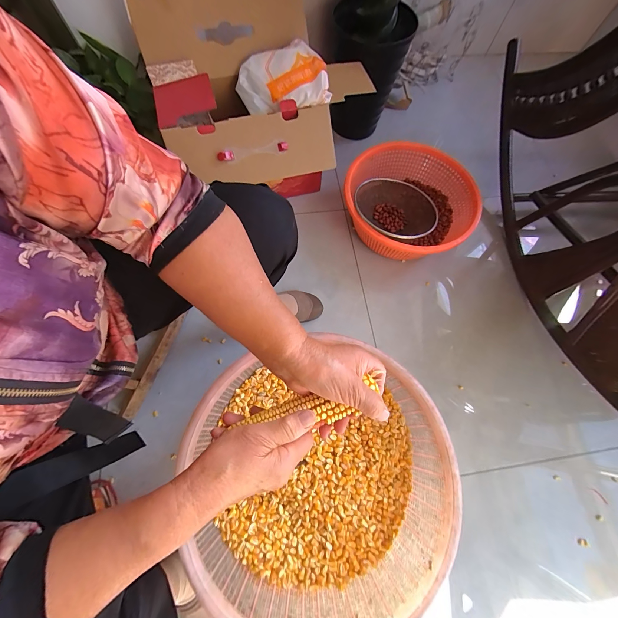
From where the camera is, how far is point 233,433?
9.89 inches

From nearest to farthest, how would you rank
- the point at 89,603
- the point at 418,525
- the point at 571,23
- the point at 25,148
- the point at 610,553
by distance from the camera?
the point at 25,148 → the point at 89,603 → the point at 418,525 → the point at 610,553 → the point at 571,23

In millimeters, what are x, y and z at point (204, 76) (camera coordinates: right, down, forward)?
(-236, -523, 616)

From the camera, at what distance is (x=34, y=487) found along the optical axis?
0.894 ft

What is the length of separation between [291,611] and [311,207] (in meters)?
0.89

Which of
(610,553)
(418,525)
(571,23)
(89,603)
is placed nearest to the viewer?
(89,603)

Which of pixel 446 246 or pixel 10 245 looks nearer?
pixel 10 245

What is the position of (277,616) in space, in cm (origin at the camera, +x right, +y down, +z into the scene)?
(-3.8, 37.0, 32.9)

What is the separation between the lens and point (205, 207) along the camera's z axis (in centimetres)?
26.4

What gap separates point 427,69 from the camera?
1009 mm

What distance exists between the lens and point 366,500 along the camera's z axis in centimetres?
40.0

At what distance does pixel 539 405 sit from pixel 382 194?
2.316 feet

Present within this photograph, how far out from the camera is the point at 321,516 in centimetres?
39.3

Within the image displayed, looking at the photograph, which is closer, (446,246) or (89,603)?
(89,603)

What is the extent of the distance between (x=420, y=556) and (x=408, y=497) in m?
0.07

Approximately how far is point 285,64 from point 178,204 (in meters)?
0.56

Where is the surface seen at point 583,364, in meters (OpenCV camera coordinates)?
(0.612, 0.124, 0.612)

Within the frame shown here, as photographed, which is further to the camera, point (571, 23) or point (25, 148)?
point (571, 23)

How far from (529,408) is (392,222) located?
1.966 feet

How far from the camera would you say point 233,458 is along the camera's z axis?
0.766 feet

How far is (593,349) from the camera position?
1.946 ft

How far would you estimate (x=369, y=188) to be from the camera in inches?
33.51

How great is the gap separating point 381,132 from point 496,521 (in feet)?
4.55
